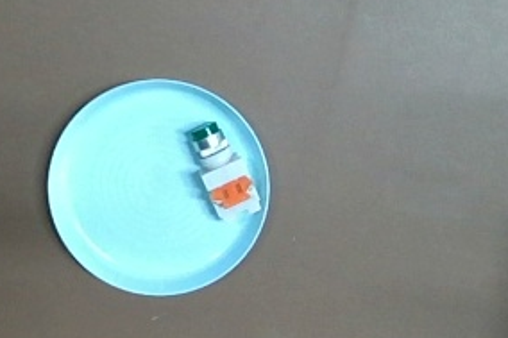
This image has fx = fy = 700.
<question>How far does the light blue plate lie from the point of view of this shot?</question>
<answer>It's about 59.5 centimetres away.</answer>
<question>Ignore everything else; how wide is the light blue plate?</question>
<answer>It measures about 18.5 centimetres.</answer>
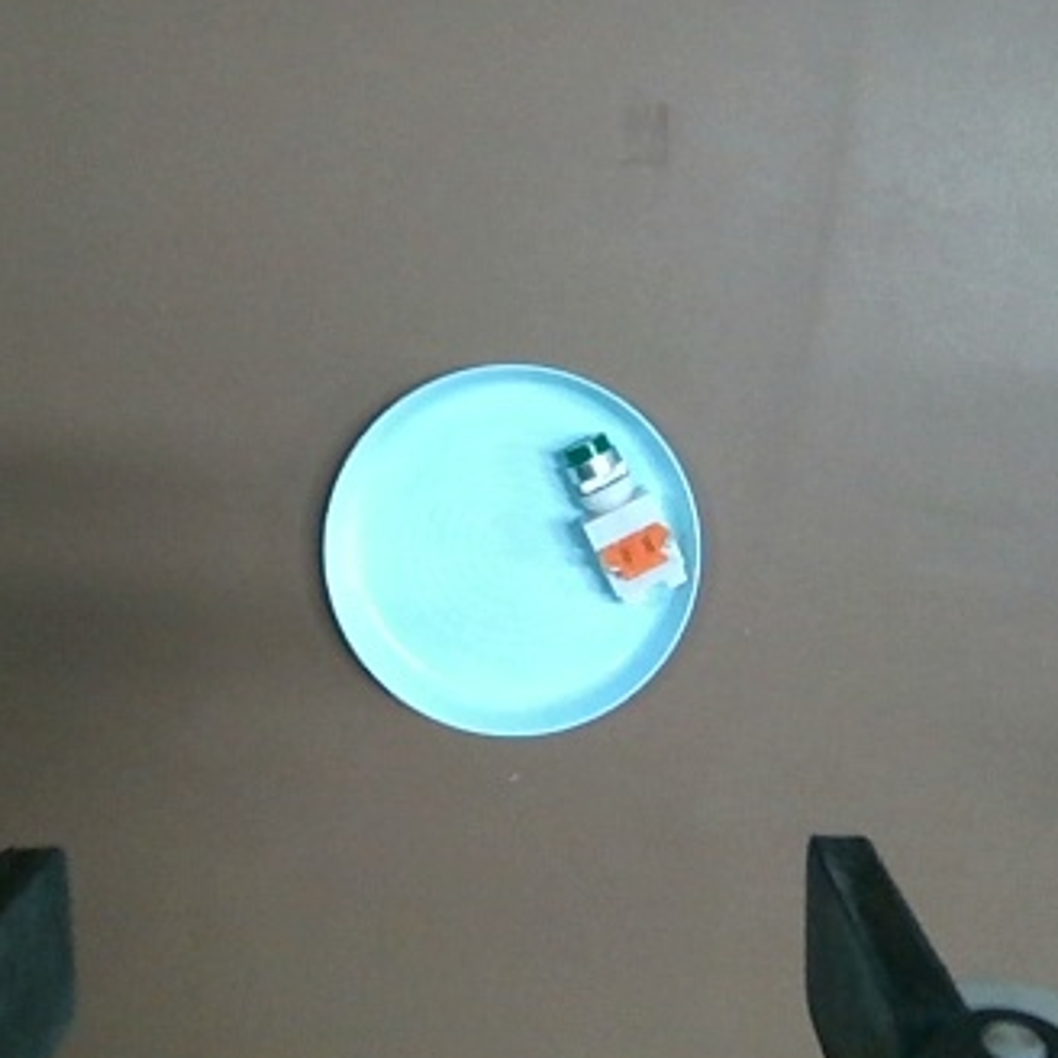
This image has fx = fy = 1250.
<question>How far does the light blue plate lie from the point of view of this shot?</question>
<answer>It's about 62.8 centimetres away.</answer>
